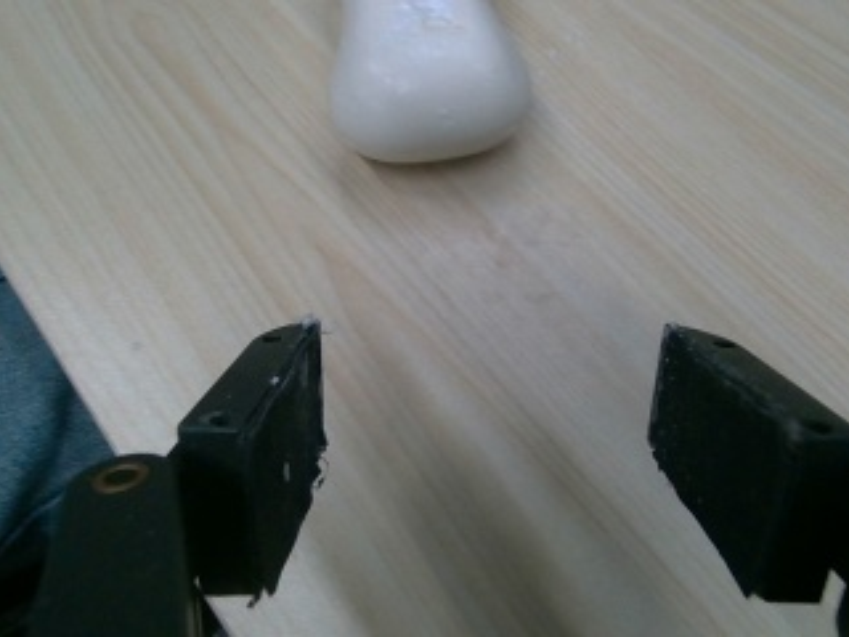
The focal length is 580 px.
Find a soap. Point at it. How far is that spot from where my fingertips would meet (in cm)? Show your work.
Where the fingertips would meet: pixel (476, 362), depth ≈ 11.2 cm
Soap: pixel (431, 72), depth ≈ 13.9 cm
Ahead = object depth - fingertip depth = 13.9 - 11.2 = 2.7 cm
Right of the fingertips ≈ -0.9 cm
Down from the fingertips ≈ -6.8 cm
Straight-line distance = √(ahead² + right² + down²) = √(2.7² + (-0.9)² + (-6.8)²) = 7.4 cm
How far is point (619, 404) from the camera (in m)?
0.137
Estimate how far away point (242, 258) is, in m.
0.151
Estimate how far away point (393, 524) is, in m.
0.129
